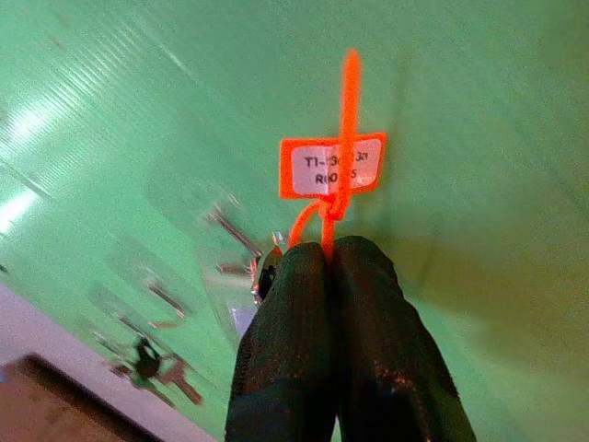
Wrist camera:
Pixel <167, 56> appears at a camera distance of 97 millimeters.
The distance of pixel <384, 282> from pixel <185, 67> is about 73 millimeters.
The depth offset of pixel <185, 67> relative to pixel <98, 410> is -614 millimeters.
